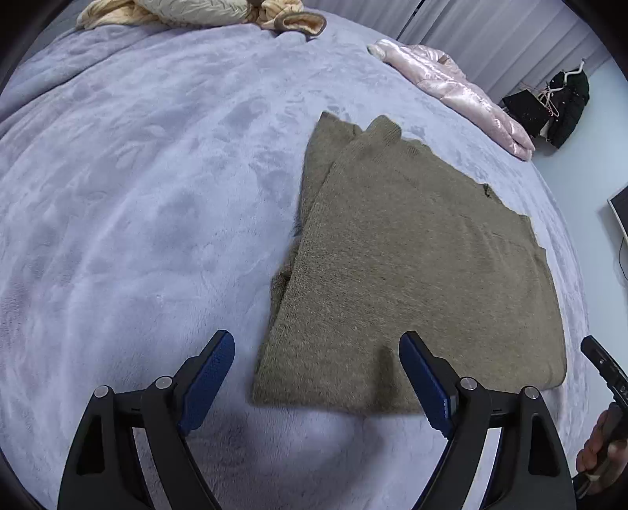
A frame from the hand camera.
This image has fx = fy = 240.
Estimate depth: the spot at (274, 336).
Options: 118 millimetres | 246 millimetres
118 millimetres
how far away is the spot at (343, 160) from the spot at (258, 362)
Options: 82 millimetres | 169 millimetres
169 millimetres
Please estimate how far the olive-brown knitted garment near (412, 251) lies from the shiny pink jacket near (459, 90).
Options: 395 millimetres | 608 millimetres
608 millimetres
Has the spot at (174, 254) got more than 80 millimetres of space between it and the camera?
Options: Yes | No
Yes
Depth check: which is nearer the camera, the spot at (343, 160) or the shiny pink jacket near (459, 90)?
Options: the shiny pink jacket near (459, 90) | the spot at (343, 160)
the spot at (343, 160)
